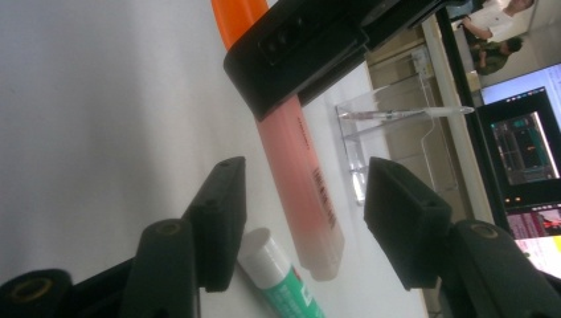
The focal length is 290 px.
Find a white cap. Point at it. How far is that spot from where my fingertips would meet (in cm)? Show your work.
Where the fingertips would meet: pixel (302, 175), depth ≈ 11.2 cm
White cap: pixel (263, 261), depth ≈ 16.2 cm
Forward = object depth - fingertip depth = 16.2 - 11.2 = 5.0 cm
Right of the fingertips ≈ -1.8 cm
Down from the fingertips ≈ 5.1 cm
Straight-line distance = √(forward² + right² + down²) = √(5.0² + (-1.8)² + 5.1²) = 7.4 cm
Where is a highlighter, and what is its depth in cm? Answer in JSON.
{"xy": [316, 233], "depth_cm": 10.0}
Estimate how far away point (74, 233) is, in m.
0.113
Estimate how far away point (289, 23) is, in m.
0.080
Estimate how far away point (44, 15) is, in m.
0.125
